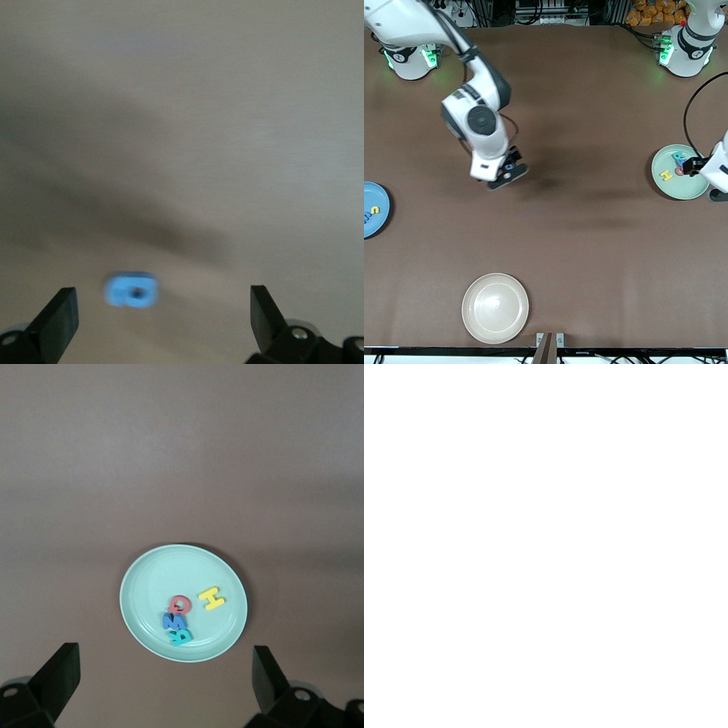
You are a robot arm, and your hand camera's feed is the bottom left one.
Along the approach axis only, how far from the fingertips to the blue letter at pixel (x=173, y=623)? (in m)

about 0.304 m

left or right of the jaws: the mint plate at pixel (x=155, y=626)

left

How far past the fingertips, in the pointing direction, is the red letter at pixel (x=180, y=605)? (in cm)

about 30.7 cm

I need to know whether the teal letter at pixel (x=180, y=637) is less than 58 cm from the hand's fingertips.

yep

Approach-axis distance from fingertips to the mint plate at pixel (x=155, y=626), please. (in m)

about 0.323 m

